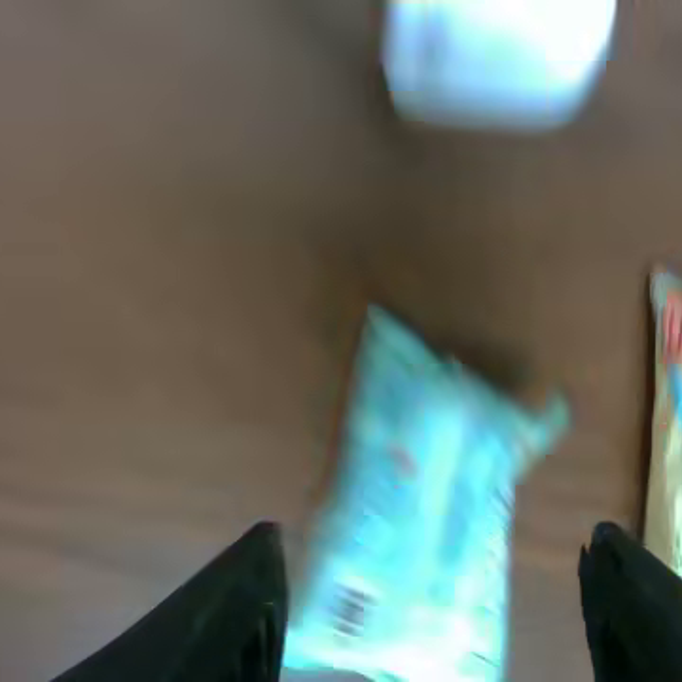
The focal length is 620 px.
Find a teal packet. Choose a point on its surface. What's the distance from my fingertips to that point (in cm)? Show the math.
Where the fingertips would meet: pixel (421, 560), depth: about 9.5 cm
Teal packet: pixel (400, 590), depth: about 18.6 cm
Ahead = object depth - fingertip depth = 18.6 - 9.5 = 9.1 cm
Right of the fingertips: about -0.7 cm
Down from the fingertips: about 4.1 cm
Total distance = sqrt(ahead^2 + right^2 + down^2) = sqrt(9.1^2 + (-0.7)^2 + 4.1^2) = 10.0 cm
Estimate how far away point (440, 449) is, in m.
0.188
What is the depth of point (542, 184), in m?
0.268
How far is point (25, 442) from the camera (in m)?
0.211
